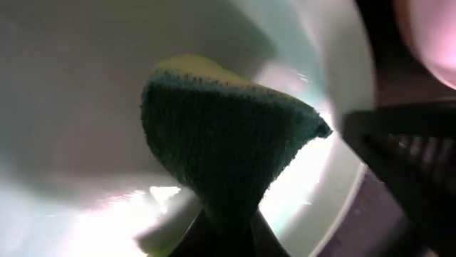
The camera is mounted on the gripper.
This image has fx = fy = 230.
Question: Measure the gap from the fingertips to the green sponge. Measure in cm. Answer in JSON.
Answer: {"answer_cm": 4.3}

